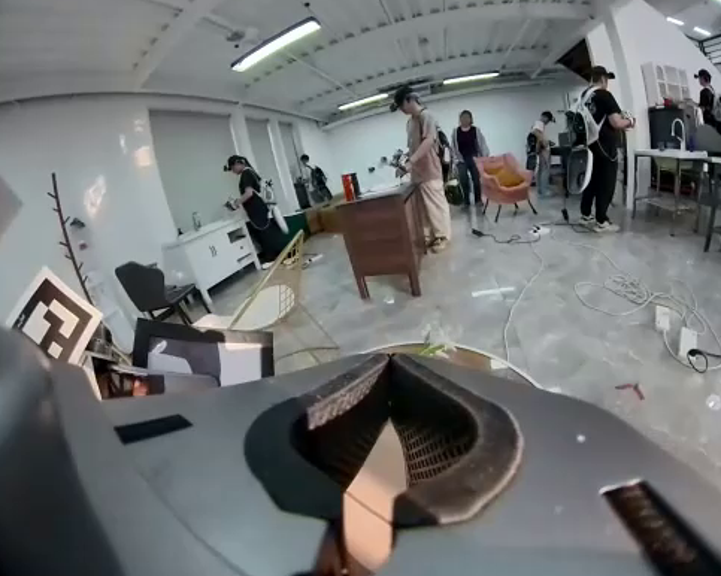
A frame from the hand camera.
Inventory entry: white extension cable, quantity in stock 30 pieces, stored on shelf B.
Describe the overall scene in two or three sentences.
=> This is a bright, white-walled room with a shiny grey floor, where several people, some wearing caps and backpacks, stand at counters and tables. Chairs, framed pictures and loose white cables are spread around the room. A dark grey device with a black-rimmed opening fills the foreground.
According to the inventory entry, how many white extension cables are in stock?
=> There are 30 pieces in stock.
Determine whether the person at (426, 175) or the spot at pixel (309, 172) is closer to the camera. Answer in a sentence.
=> Comparing how far the person at (426, 175) and the spot at pixel (309, 172) are from the camera, the nearer is the person at (426, 175).
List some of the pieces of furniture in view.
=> Pink armchair, black chair, brown cabinet, white cabinet
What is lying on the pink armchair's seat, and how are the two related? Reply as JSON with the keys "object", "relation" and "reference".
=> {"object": "orange-yellow cushion", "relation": "on", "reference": "pink armchair"}
